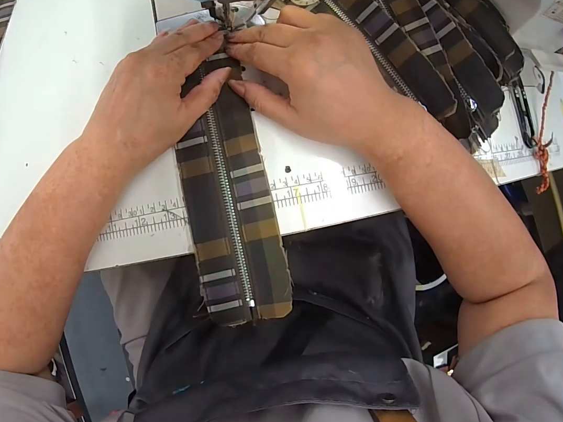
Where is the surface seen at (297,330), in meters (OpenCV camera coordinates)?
(0.021, 0.132, 0.341)

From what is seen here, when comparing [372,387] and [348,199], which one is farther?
[348,199]

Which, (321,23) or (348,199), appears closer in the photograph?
(321,23)

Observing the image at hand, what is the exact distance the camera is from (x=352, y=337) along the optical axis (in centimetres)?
33.8

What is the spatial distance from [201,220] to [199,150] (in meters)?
0.06

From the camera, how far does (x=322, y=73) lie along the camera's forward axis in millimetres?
207

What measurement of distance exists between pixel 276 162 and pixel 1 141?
277mm

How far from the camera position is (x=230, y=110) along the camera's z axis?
9.97 inches

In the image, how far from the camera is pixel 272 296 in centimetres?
24.9

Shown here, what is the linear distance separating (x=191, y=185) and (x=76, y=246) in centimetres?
10.1

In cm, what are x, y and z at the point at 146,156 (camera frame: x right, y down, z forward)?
(-9.7, -4.1, 21.8)

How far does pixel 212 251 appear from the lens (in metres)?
0.25

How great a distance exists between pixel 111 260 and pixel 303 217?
163mm

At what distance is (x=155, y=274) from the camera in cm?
40.9

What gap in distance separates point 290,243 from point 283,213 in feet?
0.81

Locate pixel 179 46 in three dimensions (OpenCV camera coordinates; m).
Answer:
(-0.073, -0.129, 0.217)

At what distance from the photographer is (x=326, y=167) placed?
0.27 meters

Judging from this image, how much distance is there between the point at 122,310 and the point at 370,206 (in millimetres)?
359

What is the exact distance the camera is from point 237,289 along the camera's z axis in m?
0.25

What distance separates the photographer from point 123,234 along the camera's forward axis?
0.793ft

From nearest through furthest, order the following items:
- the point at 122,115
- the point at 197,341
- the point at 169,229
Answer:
the point at 122,115 < the point at 169,229 < the point at 197,341

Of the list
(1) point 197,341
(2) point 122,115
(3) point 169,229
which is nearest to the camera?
(2) point 122,115
